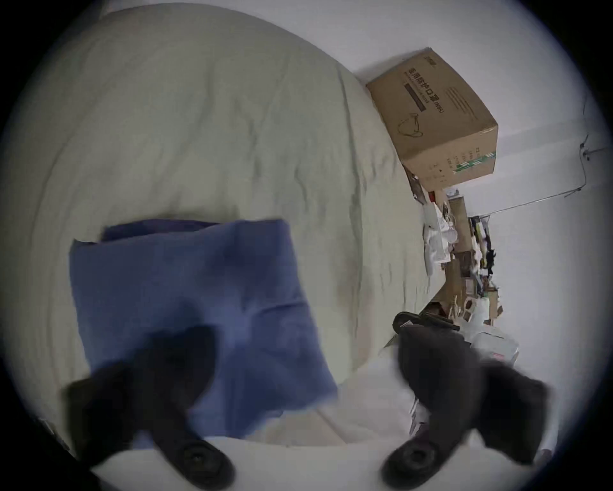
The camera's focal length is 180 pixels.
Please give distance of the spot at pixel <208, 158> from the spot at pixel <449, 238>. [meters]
0.931 meters.

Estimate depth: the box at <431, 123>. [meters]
0.532 meters.

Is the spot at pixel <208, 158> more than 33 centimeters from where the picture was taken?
No.

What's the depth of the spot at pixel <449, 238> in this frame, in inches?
26.8 inches.

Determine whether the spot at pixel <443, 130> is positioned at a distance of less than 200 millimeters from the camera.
No.

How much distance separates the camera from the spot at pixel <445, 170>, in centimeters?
70.0 centimeters.

